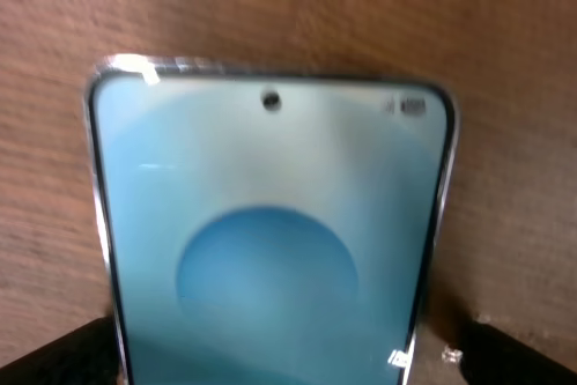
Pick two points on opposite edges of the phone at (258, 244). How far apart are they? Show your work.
Physical span: about 7.2 cm
Endpoints: (100, 232), (430, 258)
Span in pixels = sqrt((430 - 100)^2 + (258 - 232)^2) = 331 px
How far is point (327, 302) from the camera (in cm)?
8.4
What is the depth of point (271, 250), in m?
0.08
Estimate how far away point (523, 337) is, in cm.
9.9
